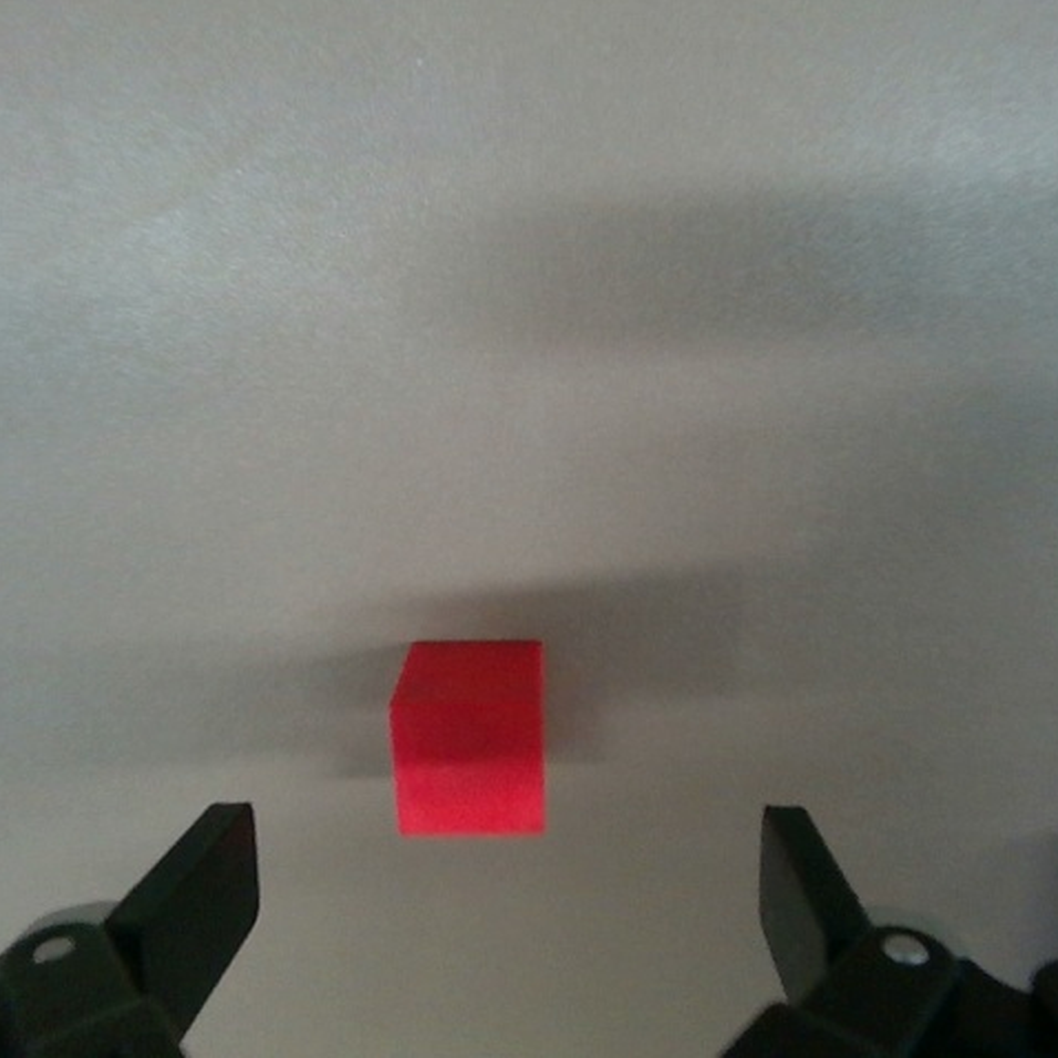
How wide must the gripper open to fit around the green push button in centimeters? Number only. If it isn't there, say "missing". missing
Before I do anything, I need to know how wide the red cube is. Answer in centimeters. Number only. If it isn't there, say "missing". 3.4
